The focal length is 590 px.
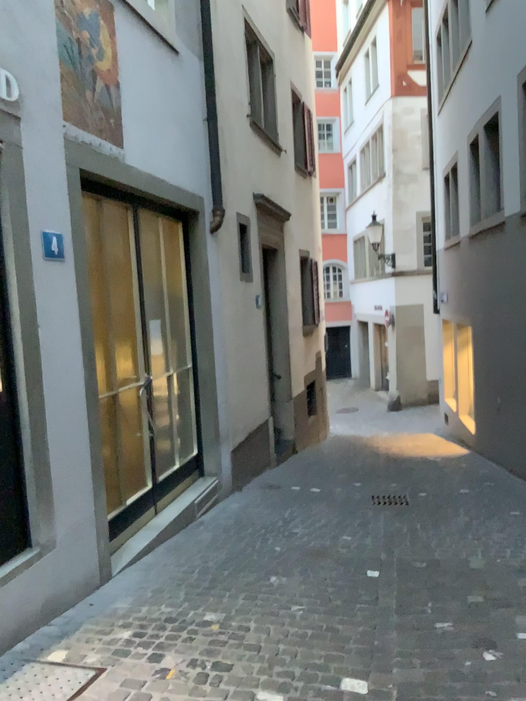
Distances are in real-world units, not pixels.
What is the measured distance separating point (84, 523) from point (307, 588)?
4.52 ft

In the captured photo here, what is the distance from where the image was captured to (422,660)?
8.87ft

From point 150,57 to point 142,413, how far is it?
9.12 ft

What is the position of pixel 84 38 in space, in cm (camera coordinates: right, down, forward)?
(-111, -191, 370)

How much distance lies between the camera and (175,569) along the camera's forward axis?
12.5 feet

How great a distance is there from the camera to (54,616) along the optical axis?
3.15 m

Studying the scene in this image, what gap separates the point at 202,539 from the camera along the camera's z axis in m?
4.45

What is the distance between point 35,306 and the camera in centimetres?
305

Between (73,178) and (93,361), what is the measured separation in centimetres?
117

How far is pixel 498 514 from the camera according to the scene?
4.91 metres

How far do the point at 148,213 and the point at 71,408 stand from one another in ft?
6.64

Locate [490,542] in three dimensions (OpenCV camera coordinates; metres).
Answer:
(1.66, 1.45, 4.29)

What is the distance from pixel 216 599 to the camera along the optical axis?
336cm

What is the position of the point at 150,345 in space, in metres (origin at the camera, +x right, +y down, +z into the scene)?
(-0.90, 0.02, 4.76)

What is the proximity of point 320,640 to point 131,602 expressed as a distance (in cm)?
111

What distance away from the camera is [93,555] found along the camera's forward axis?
3523 millimetres

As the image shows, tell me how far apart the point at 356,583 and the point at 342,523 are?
1.25 meters

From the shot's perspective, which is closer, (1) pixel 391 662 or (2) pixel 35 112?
(1) pixel 391 662

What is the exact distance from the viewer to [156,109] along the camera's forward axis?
465 cm
